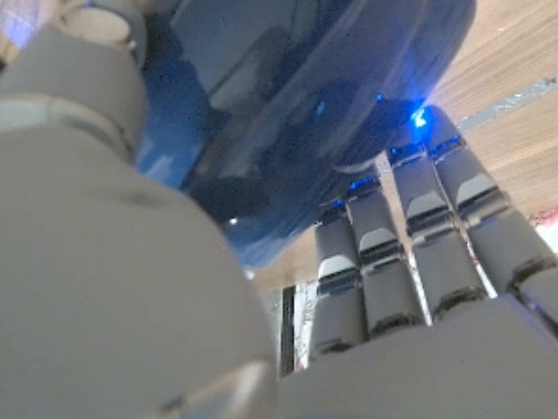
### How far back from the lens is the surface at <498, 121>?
Around 351 millimetres.

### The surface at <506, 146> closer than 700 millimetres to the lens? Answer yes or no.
Yes.

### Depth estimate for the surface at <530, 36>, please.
Around 261 millimetres.

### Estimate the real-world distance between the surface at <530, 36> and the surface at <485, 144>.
Around 137 millimetres.

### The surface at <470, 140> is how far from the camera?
Around 384 millimetres.

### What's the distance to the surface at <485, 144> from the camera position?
Around 385 millimetres.

